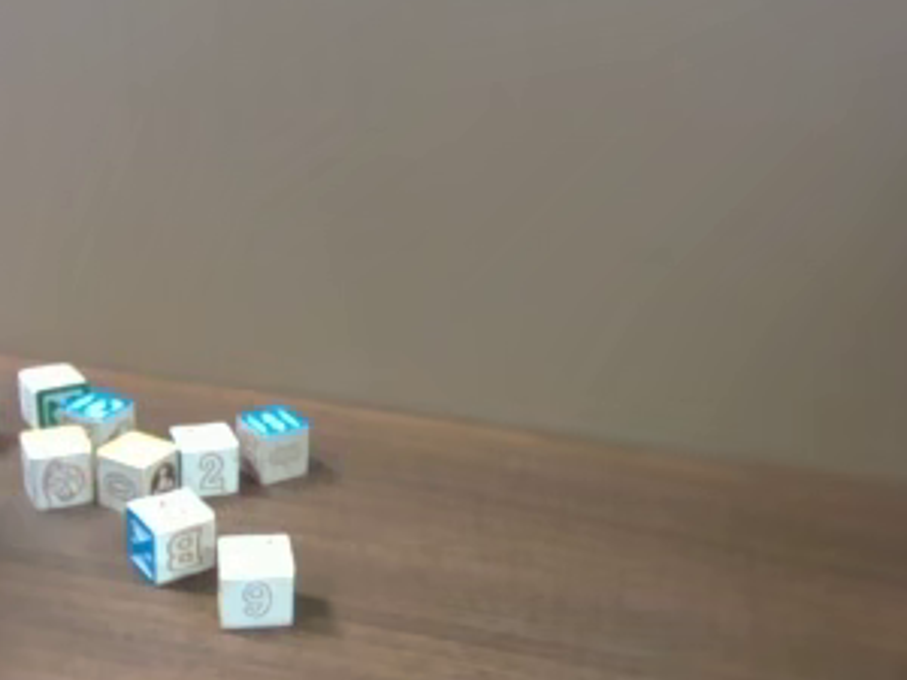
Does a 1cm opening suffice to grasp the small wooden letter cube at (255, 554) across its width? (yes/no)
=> No.
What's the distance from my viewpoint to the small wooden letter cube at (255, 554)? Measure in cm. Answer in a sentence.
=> It's roughly 41.7cm from the lens.
